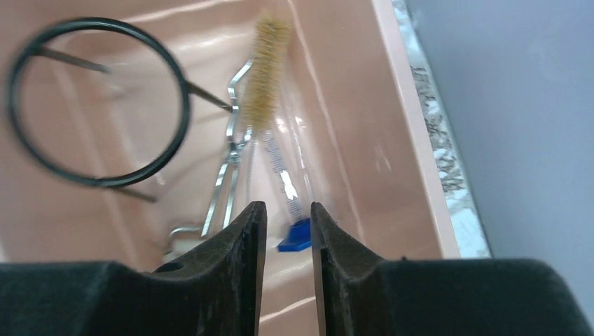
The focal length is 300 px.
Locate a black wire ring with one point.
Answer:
(98, 105)

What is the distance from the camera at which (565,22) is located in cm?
22.2

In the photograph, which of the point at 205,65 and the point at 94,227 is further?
the point at 205,65

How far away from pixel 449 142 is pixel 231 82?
23.7 cm

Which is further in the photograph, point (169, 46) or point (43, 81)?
point (169, 46)

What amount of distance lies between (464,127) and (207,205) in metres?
0.287

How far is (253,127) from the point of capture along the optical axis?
254 mm

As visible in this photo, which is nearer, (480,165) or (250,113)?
(250,113)

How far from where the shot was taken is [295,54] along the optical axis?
262 millimetres

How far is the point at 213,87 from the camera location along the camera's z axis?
272 mm

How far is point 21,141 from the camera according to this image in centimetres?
13.9

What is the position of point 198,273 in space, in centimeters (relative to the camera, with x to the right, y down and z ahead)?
(-2.1, 2.2, 6.3)

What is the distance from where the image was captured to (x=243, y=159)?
0.278 metres

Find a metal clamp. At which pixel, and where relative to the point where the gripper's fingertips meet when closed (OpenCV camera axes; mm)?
(220,175), offset (-65, -14, 125)

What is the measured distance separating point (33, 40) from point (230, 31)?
157mm

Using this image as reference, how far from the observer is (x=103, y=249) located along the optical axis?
0.197 meters

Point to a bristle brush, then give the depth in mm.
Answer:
(265, 70), 237 mm

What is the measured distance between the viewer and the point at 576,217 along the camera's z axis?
0.276m

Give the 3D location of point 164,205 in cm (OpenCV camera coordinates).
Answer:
(-11.9, 3.1, 26.7)

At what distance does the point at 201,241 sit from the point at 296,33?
7.70 inches
